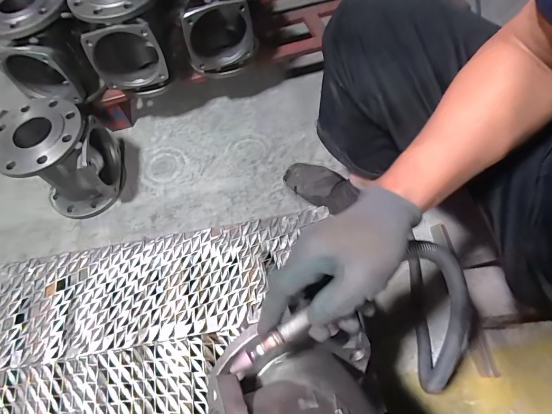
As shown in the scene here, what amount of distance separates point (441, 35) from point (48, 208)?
900 millimetres

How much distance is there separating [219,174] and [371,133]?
46.6 centimetres

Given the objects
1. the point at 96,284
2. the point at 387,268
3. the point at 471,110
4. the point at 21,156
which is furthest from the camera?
the point at 21,156

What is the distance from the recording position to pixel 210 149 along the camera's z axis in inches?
35.62

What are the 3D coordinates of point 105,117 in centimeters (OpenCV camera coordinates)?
(-46.2, -24.2, 85.7)

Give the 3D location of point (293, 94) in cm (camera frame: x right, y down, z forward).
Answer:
(5.1, -33.4, 95.8)

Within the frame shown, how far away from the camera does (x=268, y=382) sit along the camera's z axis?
1.147 feet

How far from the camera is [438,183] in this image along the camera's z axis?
0.305m

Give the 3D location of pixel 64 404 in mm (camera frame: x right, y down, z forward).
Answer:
(-297, 276, 469)

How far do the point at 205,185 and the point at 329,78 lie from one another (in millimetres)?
463

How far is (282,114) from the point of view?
3.077 feet

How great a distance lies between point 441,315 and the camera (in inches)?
27.05

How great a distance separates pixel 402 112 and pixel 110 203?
707 millimetres

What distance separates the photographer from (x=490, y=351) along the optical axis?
25.64 inches

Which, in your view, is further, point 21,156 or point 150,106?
point 150,106

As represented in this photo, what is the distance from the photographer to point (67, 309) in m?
0.523

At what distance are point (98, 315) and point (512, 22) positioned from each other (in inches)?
25.26

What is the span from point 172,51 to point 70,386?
32.61 inches

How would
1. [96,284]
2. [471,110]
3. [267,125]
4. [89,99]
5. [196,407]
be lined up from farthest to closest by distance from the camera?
[267,125]
[89,99]
[96,284]
[196,407]
[471,110]

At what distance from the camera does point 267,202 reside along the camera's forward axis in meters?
0.821

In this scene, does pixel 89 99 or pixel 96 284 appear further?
pixel 89 99

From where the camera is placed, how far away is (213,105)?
0.974m

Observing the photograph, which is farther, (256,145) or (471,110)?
(256,145)
